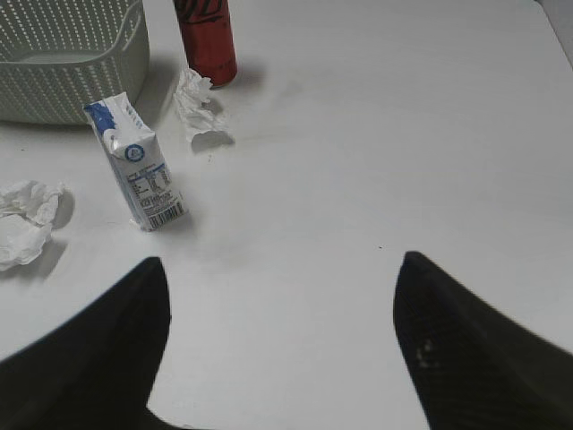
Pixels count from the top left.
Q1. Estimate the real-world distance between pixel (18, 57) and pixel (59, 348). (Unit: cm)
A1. 61

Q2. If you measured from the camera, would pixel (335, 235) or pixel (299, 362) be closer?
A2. pixel (299, 362)

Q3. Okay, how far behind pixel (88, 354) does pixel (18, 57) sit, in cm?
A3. 49

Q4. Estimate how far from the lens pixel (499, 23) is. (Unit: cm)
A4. 59

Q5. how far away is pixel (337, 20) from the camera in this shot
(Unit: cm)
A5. 61

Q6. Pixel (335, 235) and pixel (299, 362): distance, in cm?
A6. 12

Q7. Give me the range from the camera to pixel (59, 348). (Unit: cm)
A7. 8

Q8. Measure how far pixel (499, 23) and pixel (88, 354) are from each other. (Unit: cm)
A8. 65

